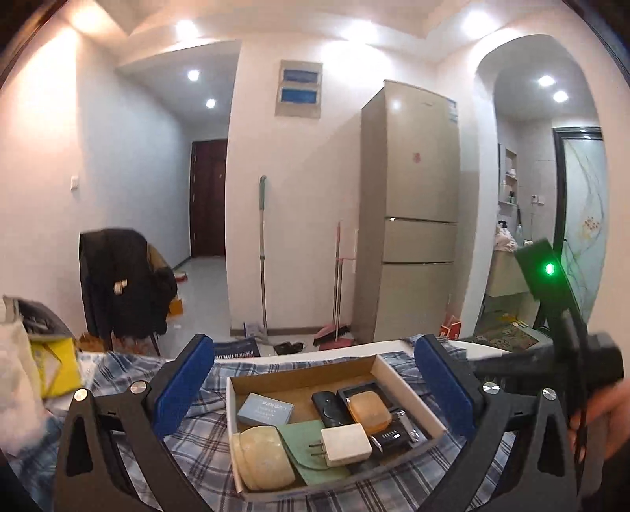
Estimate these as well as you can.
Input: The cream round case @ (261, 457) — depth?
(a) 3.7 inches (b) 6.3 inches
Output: b
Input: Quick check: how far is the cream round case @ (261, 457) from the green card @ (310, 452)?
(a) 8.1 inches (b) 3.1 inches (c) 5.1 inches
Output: b
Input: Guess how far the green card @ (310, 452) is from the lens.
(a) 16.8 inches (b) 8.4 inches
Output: b
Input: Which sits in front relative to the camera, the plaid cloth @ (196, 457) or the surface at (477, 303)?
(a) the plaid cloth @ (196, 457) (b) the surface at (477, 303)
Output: a
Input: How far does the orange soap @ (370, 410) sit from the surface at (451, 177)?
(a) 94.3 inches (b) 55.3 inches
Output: b
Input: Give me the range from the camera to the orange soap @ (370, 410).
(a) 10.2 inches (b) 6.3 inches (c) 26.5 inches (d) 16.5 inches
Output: a
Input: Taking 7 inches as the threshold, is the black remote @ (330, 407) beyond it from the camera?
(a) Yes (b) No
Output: a
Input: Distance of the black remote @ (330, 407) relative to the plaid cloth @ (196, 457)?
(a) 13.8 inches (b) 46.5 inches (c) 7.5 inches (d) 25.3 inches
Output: c
